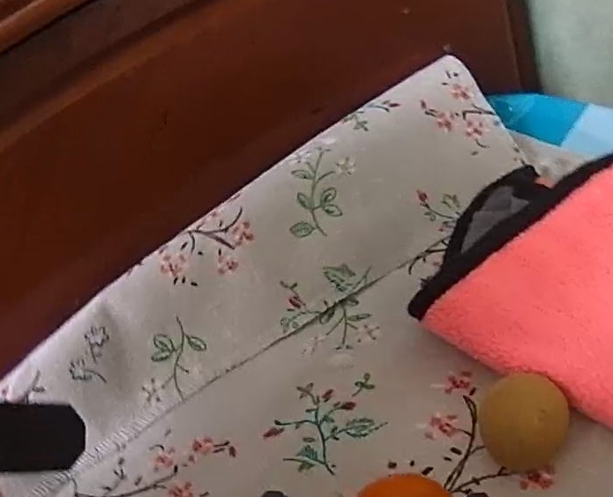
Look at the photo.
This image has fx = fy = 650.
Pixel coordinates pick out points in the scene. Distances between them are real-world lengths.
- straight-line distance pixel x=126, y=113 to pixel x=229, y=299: 9 cm
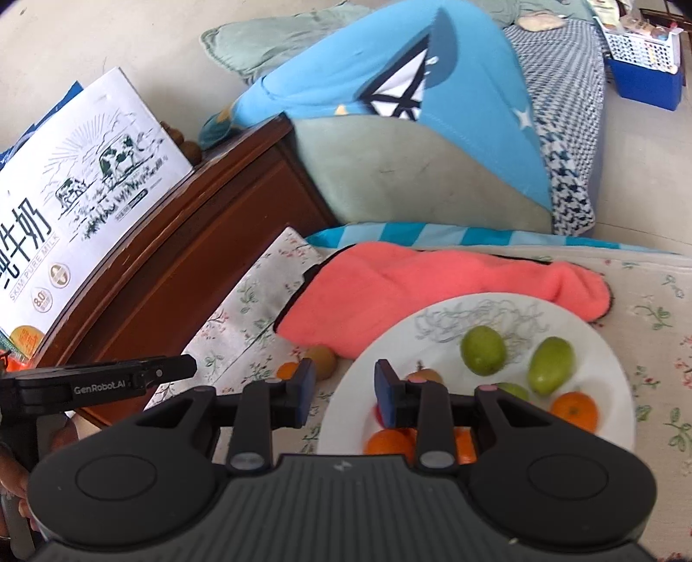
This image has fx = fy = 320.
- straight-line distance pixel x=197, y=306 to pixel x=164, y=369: 19 cm
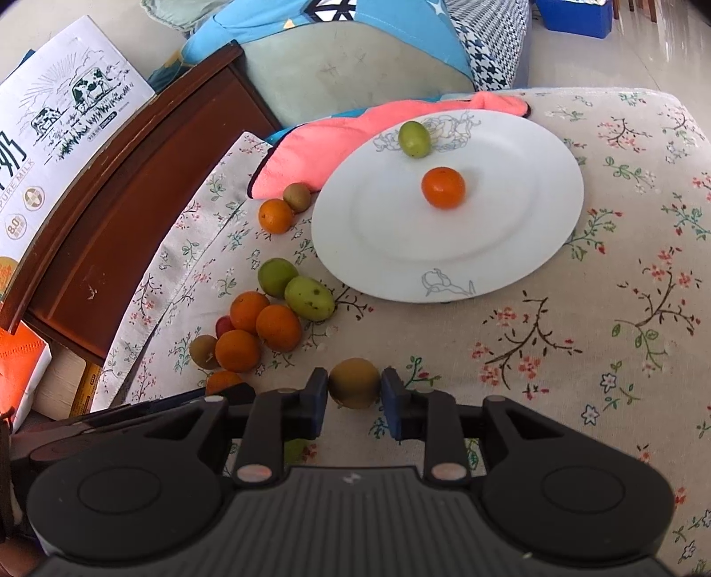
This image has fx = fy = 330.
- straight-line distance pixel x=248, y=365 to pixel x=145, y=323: 20 cm
